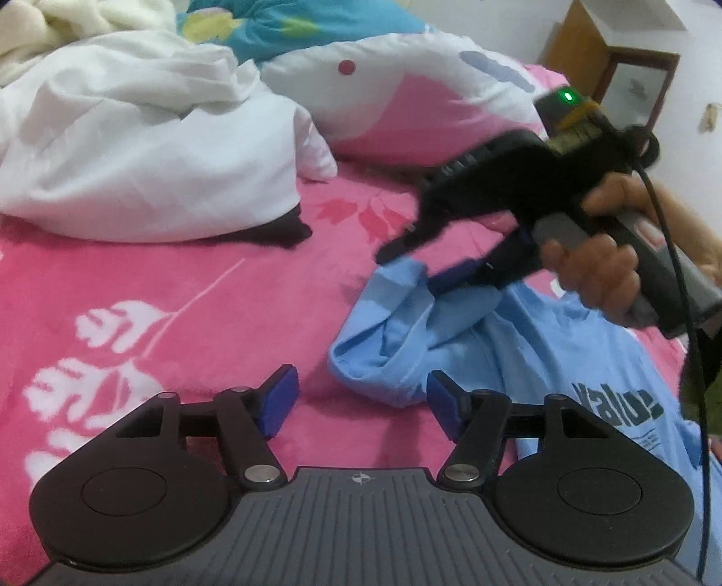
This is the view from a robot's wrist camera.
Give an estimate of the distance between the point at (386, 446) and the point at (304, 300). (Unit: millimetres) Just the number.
114
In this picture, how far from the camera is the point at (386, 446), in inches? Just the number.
6.4
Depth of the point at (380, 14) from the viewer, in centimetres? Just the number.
39.3
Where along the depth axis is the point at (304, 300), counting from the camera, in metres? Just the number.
0.230
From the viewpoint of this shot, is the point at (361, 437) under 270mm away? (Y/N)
Y
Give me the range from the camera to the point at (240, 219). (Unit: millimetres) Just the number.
221
